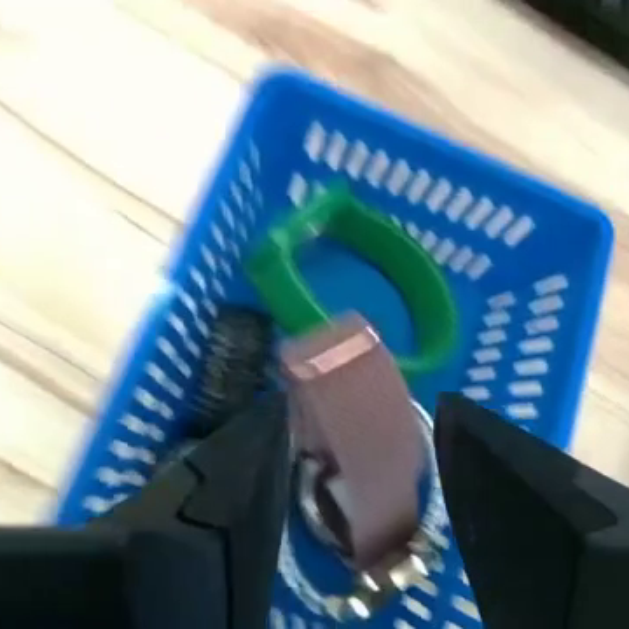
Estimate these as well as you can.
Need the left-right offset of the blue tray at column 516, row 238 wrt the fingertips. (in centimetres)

right by 5.6 cm

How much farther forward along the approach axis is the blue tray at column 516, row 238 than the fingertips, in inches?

3.4 in

